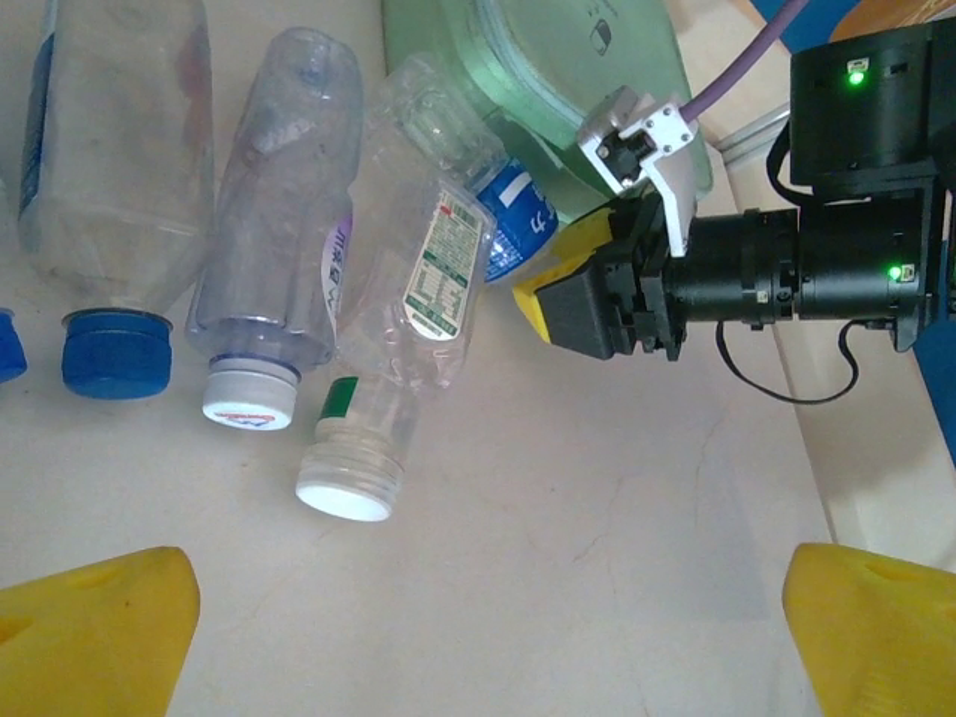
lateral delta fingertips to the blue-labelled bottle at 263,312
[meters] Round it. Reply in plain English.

Relative to the jaws, the side-to-side position of the blue-labelled bottle at 263,312 is 0.08 meters left.

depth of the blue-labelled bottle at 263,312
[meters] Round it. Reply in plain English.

Judging by eye, the blue-labelled bottle at 263,312 is 0.21 meters from the camera.

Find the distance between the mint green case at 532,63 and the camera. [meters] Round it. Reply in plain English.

The mint green case at 532,63 sits 0.32 meters from the camera.

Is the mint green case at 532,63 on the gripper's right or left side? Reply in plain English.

The side of the gripper that the mint green case at 532,63 is on is the right.

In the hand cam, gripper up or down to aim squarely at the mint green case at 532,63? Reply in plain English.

In the gripper's camera frame, the direction toward the mint green case at 532,63 is up.

